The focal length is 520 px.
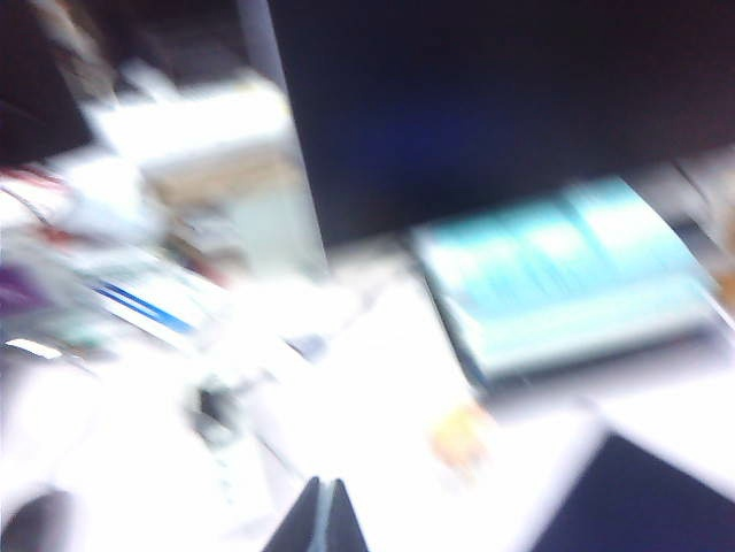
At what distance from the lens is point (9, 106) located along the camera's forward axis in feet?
2.148

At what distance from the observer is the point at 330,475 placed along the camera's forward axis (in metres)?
0.531

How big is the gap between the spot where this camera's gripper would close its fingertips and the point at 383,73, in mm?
326

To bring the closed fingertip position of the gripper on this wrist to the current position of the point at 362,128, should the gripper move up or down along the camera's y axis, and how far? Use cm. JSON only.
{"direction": "up", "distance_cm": 15.0}

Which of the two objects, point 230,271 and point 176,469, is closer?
point 176,469

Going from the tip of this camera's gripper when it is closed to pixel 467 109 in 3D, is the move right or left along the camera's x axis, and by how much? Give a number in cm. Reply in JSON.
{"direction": "right", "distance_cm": 7.9}

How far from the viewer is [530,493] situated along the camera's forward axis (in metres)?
0.498

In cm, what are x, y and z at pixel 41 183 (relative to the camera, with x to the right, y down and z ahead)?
(-45.7, -12.8, 71.3)

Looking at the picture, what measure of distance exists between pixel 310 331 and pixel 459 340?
198 millimetres

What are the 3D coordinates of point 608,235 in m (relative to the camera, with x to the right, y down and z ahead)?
(0.259, -0.047, 0.587)

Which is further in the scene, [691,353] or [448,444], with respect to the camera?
[691,353]

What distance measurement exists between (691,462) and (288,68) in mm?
503

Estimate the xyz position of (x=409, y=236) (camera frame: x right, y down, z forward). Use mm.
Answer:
(30, -38, 482)

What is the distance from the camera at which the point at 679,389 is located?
0.556 meters

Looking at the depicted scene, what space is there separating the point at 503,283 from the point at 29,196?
2.088 feet

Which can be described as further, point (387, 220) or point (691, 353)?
point (691, 353)

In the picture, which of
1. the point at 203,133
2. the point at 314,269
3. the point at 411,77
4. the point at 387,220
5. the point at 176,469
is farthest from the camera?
the point at 314,269

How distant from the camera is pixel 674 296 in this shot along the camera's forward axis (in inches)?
21.60

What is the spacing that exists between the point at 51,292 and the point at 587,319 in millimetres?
627

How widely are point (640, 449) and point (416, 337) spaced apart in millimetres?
263

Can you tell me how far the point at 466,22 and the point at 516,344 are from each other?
12.39 inches

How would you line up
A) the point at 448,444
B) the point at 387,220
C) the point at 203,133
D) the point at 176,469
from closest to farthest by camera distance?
1. the point at 448,444
2. the point at 387,220
3. the point at 176,469
4. the point at 203,133

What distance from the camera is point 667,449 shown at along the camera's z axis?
512 mm

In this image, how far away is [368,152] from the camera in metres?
0.407

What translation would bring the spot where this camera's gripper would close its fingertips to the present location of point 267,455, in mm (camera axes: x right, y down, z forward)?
(-108, 151, 458)

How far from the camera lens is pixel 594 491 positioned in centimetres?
49.2

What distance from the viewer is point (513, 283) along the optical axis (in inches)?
21.74
